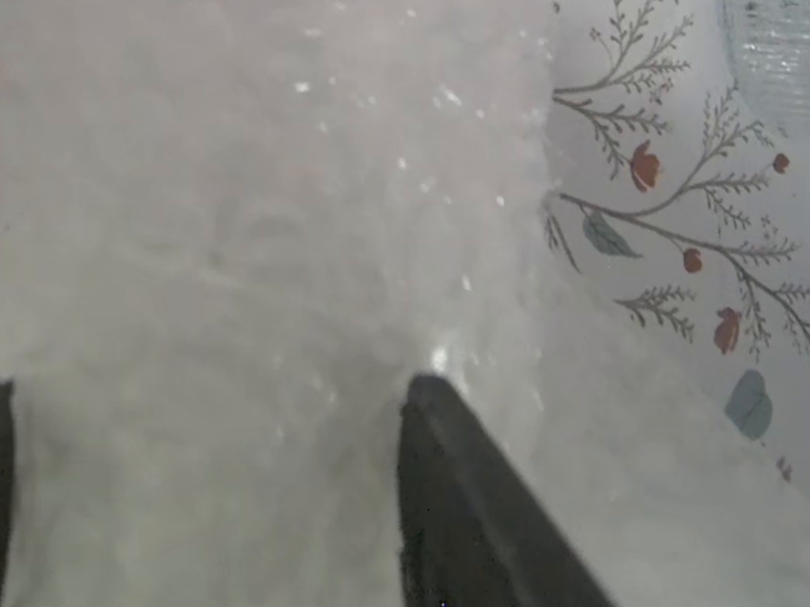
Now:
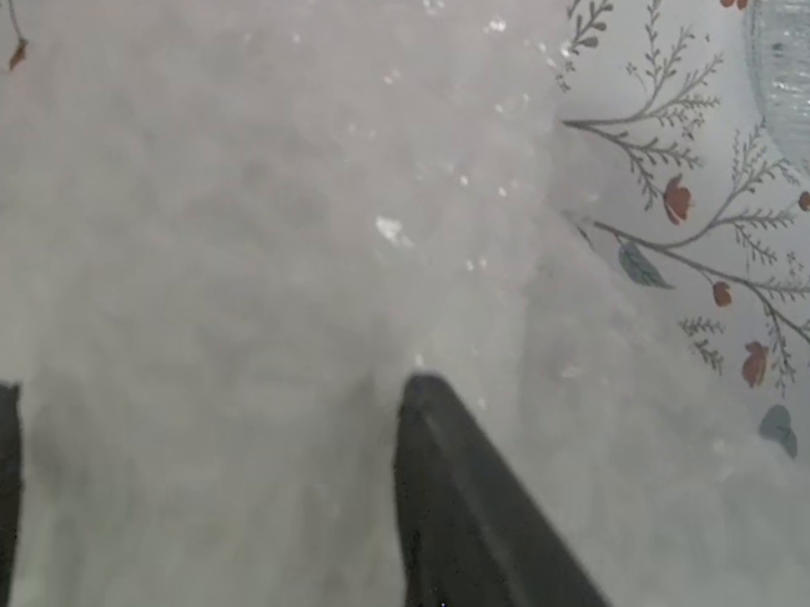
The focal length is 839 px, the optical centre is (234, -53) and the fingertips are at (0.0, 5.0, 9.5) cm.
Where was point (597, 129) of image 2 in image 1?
[559, 98]
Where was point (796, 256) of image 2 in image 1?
[771, 219]
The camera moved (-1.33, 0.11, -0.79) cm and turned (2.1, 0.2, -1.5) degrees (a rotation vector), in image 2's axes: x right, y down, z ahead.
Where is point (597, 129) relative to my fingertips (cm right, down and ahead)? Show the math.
Match in image 1: (559, 98)
Lens distortion: small
With the camera's turn undone = (559, 98) rotated by (-2.1, -0.2, 1.5) degrees = (554, 138)
Disparity in x = 554 − 597 = -43 px
Pixels from centre = 554 − 234 = 320 px
Depth = (focal length × move right − pixels from centre × move ahead) / disparity = (839 × (-1.33) − 320 × (-0.79)) / (-43) = (-1115.87 − (-252.8)) / (-43) = -863.07 / (-43) = 20.1 cm
Right of the camera ≈ 8.8 cm
Down from the camera ≈ 4.1 cm
Offset = (right, down, depth) − fingertips = (8.8, 4.1, 20.1) − (0.0, 5.0, 9.5) = (8.8, -0.9, 10.6) cm
If I closed now, would that point be between the fingertips? no
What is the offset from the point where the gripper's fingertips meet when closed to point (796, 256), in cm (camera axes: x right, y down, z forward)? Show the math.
Match in image 1: (771, 219)
Lens distortion: small
With the camera's turn undone = (771, 219) rotated by (-2.1, -0.2, 1.5) degrees = (766, 267)
Disparity in x = 766 − 796 = -30 px
Pixels from centre = 766 − 234 = 532 px
Depth = (focal length × move right − pixels from centre × move ahead) / disparity = (839 × (-1.33) − 532 × (-0.79)) / (-30) = (-1115.87 − (-420.28)) / (-30) = -695.59 / (-30) = 23.2 cm
Right of the camera ≈ 15.7 cm
Down from the camera ≈ 8.1 cm
Offset = (right, down, depth) − fingertips = (15.7, 8.1, 23.2) − (0.0, 5.0, 9.5) = (15.7, 3.1, 13.7) cm
If I closed now, would that point be between the fingertips? no
